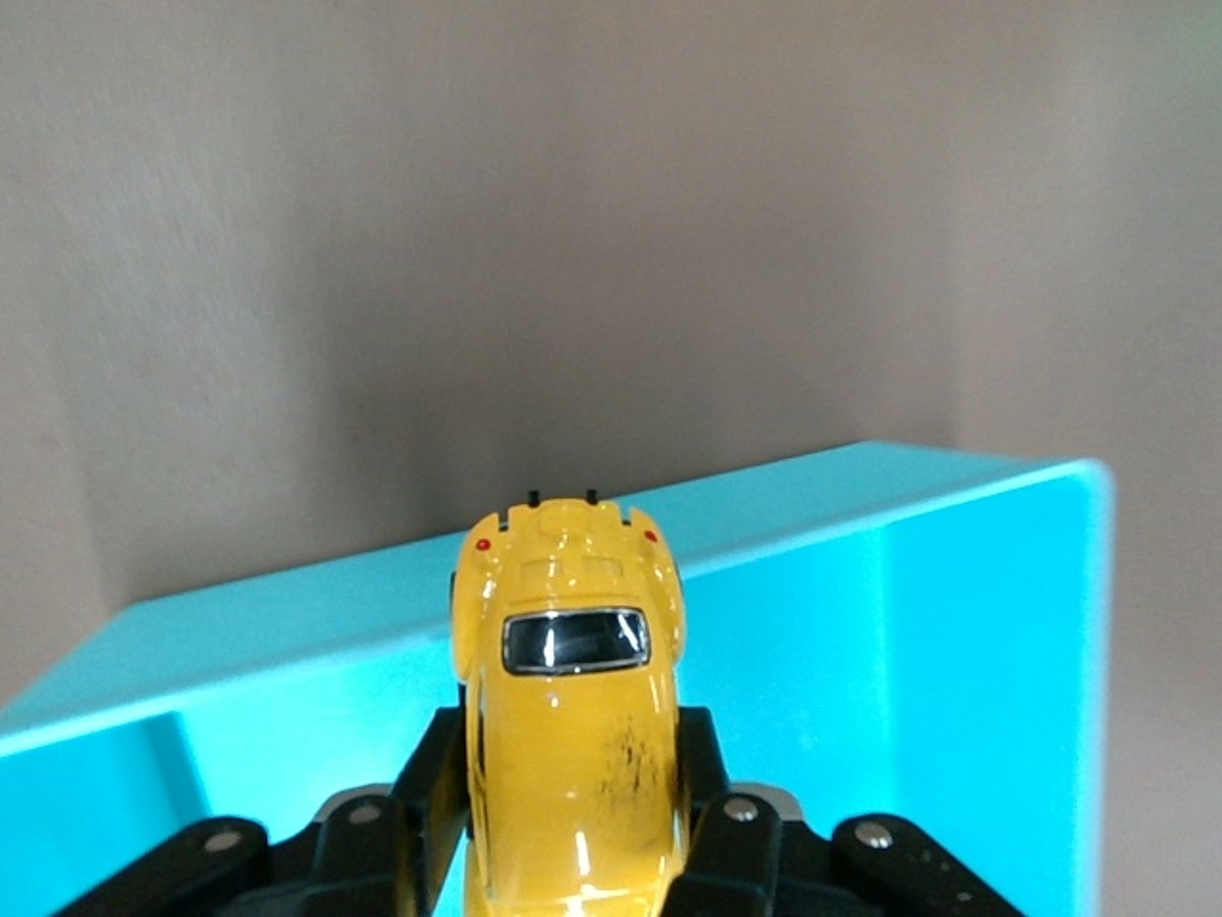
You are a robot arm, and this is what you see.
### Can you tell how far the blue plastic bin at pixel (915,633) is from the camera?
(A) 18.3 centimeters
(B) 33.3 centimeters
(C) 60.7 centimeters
B

